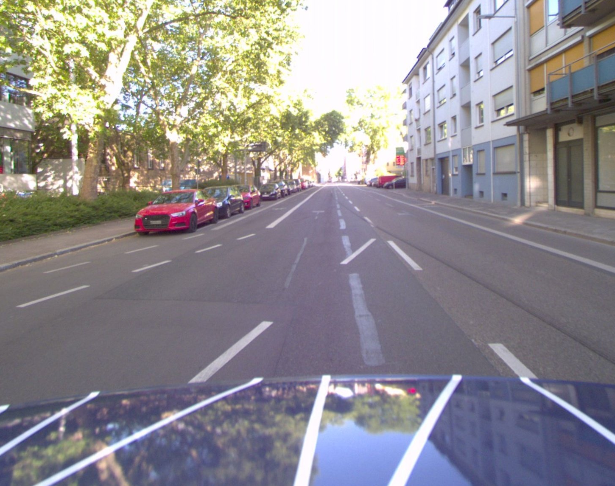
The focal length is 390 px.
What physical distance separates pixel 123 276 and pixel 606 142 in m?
14.5

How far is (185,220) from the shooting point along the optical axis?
1238 cm

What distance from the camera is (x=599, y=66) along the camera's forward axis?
30.6 ft

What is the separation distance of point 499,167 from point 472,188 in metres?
5.99

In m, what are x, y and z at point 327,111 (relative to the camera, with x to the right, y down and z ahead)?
(2.85, -17.78, 49.86)

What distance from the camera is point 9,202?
1264 centimetres

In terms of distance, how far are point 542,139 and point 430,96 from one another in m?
17.9

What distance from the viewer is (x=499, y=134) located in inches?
737

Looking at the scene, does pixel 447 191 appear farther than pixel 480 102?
Yes

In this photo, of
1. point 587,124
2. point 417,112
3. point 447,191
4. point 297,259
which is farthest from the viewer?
point 417,112

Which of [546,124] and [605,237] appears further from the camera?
[546,124]

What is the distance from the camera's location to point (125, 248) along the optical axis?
11.3 meters

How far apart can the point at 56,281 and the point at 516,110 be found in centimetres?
1830

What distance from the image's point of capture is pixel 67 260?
32.3 feet

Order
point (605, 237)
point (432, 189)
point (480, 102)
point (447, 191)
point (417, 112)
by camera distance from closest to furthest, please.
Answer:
point (605, 237), point (480, 102), point (447, 191), point (432, 189), point (417, 112)

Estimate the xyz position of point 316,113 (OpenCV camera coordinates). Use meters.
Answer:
(1.36, -16.75, 48.06)

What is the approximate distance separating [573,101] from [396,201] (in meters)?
16.4

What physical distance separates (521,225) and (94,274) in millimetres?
12441

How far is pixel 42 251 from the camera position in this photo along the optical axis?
10622mm

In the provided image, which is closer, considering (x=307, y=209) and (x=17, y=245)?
(x=17, y=245)

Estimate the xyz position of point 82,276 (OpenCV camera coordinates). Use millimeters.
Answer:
(-4337, 577, 7958)

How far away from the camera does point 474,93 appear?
2157 centimetres

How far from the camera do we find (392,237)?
421 inches
